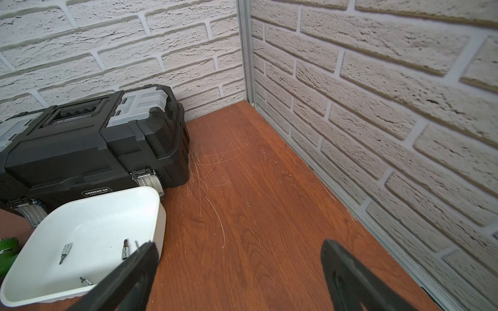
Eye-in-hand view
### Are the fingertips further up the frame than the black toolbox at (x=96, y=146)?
No.

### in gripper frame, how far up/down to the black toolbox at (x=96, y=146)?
The gripper should go 43 mm down.

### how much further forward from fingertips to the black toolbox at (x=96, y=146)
223 mm.

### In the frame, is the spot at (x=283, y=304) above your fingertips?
No.

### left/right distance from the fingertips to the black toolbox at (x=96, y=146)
About 265 mm to the left, I think.

